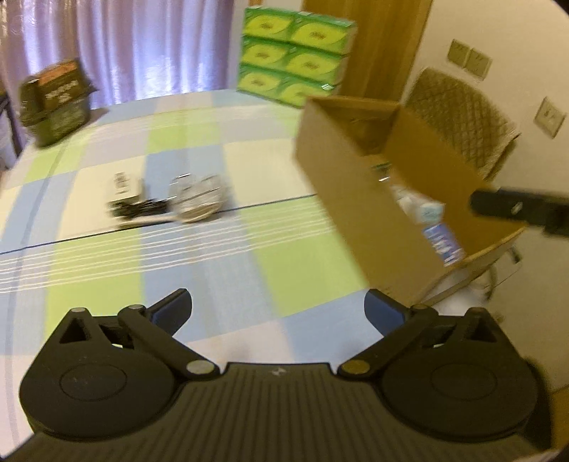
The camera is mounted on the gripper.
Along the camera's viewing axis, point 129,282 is 0.277 m out.
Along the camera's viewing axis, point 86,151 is 0.418 m out.
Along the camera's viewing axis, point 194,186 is 0.346 m out.
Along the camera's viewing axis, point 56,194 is 0.339 m out.
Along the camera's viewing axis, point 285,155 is 0.480 m out.
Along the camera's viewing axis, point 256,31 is 0.516 m out.
